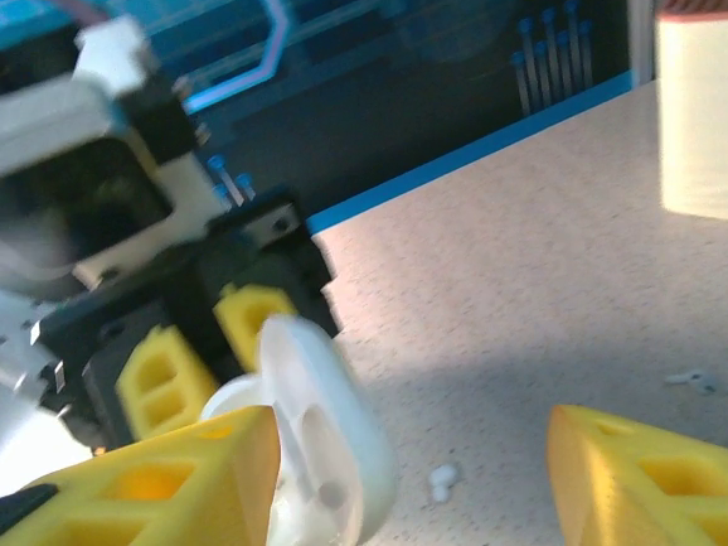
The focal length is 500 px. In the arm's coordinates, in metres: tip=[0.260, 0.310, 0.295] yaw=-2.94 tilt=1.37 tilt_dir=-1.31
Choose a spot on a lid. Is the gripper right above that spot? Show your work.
Lid: at (315, 433)
Spot straight below the gripper: below the picture
Gap right in the picture ~ -0.023 m
Gap up in the picture ~ 0.008 m
Picture right, in the arm's axes = (cos(yaw), sin(yaw)) = (cos(-2.94), sin(-2.94)) = (-0.980, -0.200)
Picture up, in the arm's axes = (-sin(yaw), cos(yaw)) = (0.200, -0.980)
Move = gap right * picture right + gap up * picture up = -0.023 * (-0.980, -0.200) + 0.008 * (0.200, -0.980) = (0.024, -0.003) m
Goal = tip + move = (0.260, 0.310) + (0.024, -0.003) = (0.284, 0.307) m
Length of the move = sqrt(0.024**2 + (-0.003)**2) = 0.024 m
Lined up (within 0.02 m)? 0.024 >= 0.02, so no
